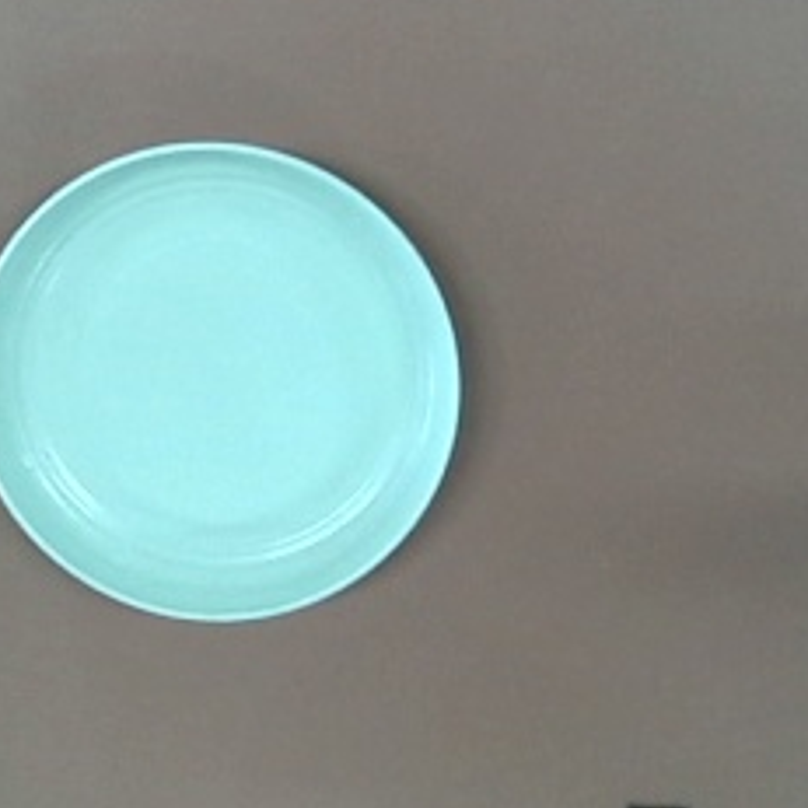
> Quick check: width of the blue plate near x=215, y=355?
about 20 centimeters
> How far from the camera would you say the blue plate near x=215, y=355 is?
about 56 centimeters
